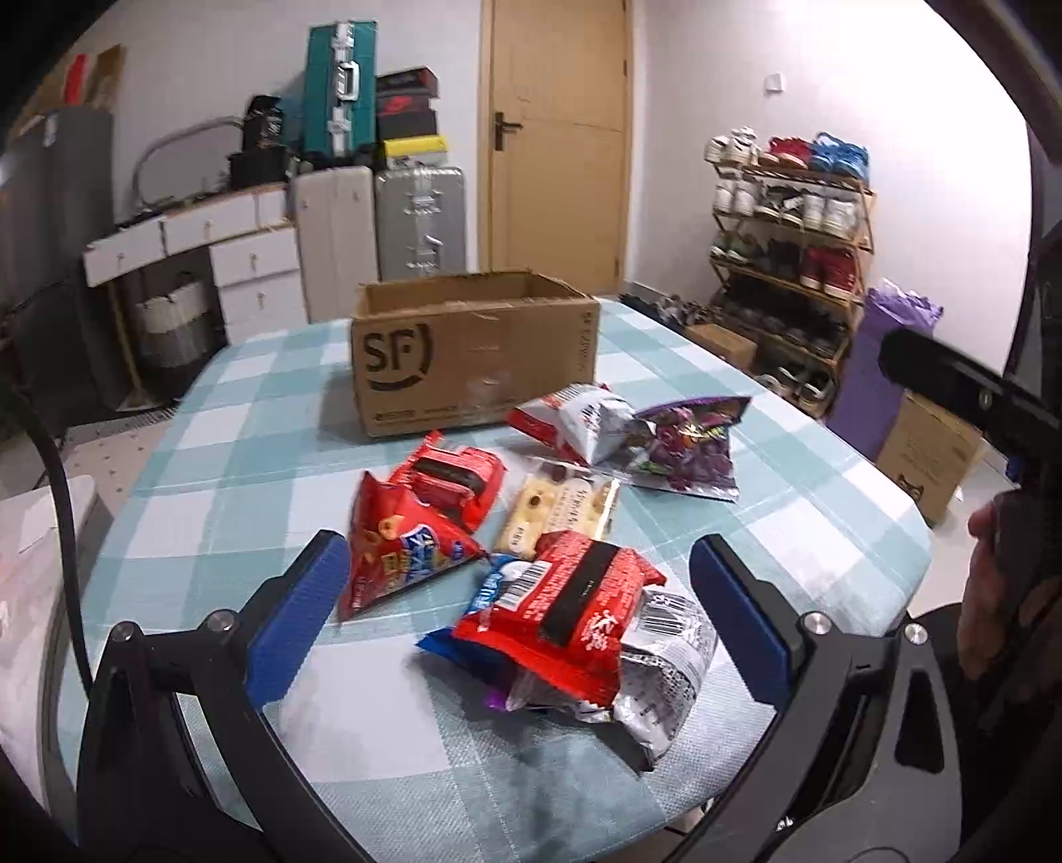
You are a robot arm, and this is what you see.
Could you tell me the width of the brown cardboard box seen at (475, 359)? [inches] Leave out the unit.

9.1

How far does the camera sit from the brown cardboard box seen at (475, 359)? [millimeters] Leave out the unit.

362

